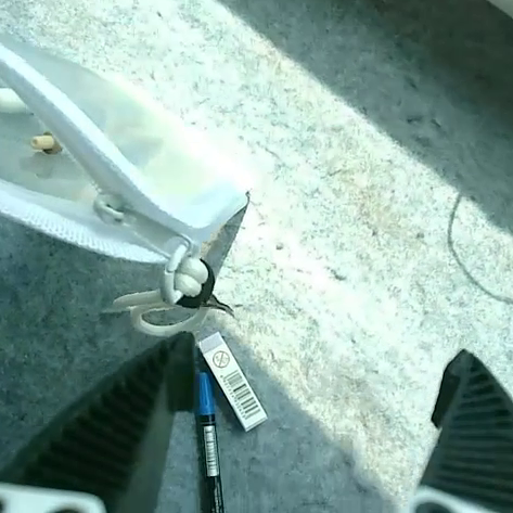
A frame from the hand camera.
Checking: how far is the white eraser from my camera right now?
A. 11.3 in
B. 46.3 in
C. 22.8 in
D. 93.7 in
A
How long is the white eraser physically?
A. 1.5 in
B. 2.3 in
B
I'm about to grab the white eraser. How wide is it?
0.6 in
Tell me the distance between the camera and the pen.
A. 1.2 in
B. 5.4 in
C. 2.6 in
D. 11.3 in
D
